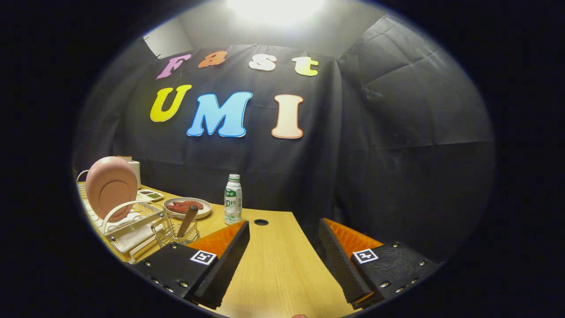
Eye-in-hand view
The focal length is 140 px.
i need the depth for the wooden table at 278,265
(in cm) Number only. 23.8
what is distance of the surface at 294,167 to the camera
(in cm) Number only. 72.0
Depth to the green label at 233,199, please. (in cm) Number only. 42.0
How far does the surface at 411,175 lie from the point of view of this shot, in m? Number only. 0.356
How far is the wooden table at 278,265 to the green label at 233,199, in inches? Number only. 10.4
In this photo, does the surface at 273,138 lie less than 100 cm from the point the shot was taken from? yes
